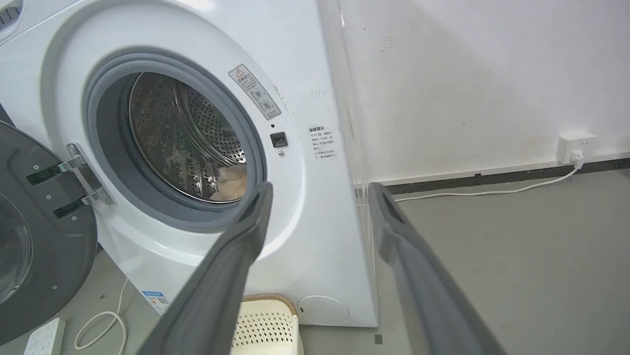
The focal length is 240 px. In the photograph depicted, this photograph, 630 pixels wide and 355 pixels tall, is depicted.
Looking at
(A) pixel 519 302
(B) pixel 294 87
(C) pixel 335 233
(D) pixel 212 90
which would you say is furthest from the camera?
(A) pixel 519 302

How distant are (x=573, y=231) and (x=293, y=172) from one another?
801mm

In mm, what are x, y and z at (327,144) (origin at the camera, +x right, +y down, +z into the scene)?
(20, -41, 329)

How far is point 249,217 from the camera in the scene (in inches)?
3.44

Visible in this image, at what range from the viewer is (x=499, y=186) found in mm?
840

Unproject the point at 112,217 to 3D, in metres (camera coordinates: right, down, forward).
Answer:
(-0.433, 0.093, 0.513)

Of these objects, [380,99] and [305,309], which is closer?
[305,309]

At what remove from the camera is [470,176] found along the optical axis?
855 millimetres

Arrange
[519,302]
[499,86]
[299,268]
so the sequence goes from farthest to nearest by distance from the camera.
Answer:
1. [499,86]
2. [519,302]
3. [299,268]

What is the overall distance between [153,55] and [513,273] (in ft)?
2.843

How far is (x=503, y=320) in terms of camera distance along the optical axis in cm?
49.6

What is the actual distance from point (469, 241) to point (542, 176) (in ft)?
1.336

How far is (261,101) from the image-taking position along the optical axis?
0.337 metres

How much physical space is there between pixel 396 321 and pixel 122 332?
79.1cm

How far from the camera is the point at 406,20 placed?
678mm

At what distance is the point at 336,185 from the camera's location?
1.174 ft

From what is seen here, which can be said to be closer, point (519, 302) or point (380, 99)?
point (519, 302)

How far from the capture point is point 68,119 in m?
0.416

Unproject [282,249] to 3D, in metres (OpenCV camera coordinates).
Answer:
(-0.056, 0.138, 0.446)

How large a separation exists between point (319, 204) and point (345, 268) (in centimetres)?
15.0

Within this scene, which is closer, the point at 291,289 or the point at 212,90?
the point at 212,90

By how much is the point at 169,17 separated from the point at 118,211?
1.385 feet

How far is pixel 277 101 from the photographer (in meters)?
0.332
